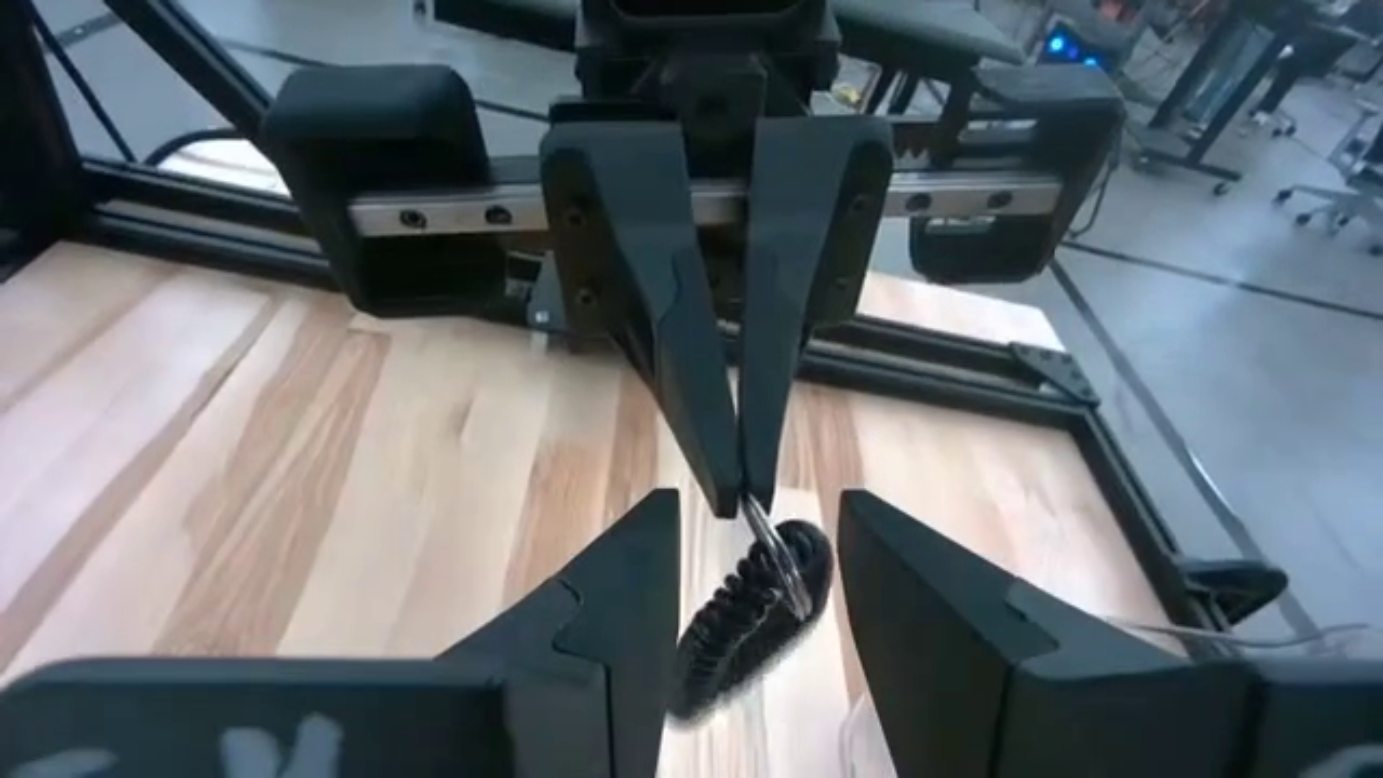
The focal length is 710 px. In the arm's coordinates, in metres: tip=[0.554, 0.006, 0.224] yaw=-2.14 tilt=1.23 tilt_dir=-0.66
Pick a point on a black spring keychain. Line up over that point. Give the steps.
Black spring keychain: pixel (766, 606)
Spot straight below the gripper: (709, 613)
Gap right in the image ≈ 0.009 m
Gap up in the image ≈ 0.000 m
Image right, in the arm's axes = (cos(yaw), sin(yaw)) = (cos(-2.14), sin(-2.14)) = (-0.539, -0.842)
Image up, in the arm's axes = (-sin(yaw), cos(yaw)) = (0.842, -0.539)
Move = gap right · image right + gap up · image up = 0.009 · (-0.539, -0.842) + 0.000 · (0.842, -0.539) = (-0.005, -0.008) m
Goal = tip + move = (0.554, 0.006) + (-0.005, -0.008) = (0.549, -0.002) m
Length of the move = √((-0.005)² + (-0.008)²) = 0.009 m
Lined up already (within 0.02 m)? 0.009 < 0.02, so yes
